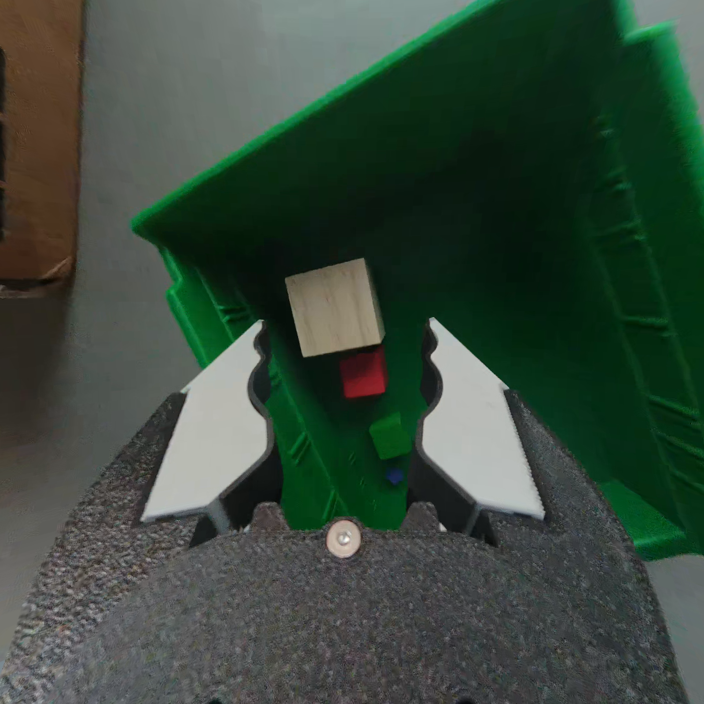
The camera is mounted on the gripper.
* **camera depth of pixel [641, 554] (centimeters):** 18.3
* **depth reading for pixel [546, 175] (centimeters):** 16.9
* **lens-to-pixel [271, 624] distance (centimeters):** 4.3
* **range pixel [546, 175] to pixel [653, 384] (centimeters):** 12.8
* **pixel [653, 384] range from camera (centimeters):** 15.6
